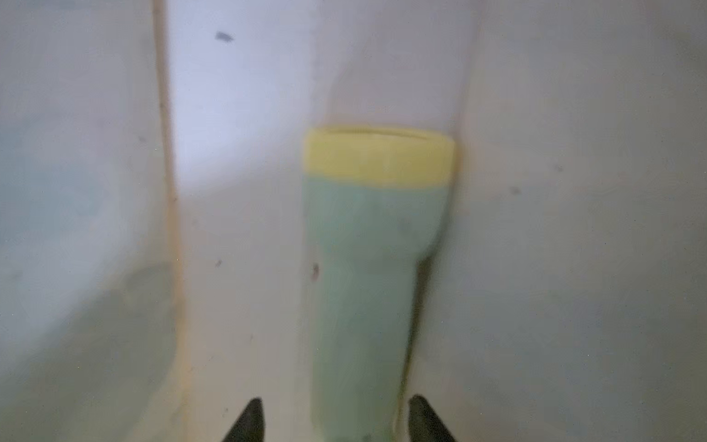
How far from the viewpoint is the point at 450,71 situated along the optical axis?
10.6 centimetres

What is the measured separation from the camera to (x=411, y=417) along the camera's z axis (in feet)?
0.303

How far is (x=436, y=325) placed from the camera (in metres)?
0.125

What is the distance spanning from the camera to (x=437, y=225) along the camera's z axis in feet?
0.368

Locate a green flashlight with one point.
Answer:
(370,276)

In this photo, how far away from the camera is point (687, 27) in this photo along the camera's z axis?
8.2 cm

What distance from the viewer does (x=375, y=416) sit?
0.420 feet

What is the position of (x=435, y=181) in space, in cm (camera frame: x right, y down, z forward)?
(2.6, -1.2, 10.6)

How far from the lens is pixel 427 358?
0.129m

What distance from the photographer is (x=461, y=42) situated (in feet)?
0.337

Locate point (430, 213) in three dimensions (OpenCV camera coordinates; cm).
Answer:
(2.6, -0.2, 10.9)
